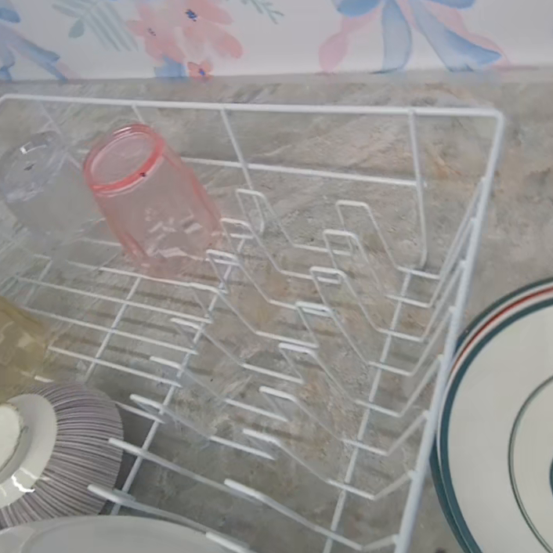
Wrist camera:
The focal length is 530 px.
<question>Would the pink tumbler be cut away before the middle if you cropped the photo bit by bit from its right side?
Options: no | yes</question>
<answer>no</answer>
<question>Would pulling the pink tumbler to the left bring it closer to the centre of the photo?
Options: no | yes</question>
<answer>no</answer>
